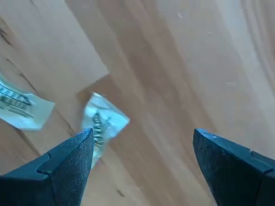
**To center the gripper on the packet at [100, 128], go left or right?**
left

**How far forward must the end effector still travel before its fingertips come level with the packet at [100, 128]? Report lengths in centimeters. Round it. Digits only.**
3

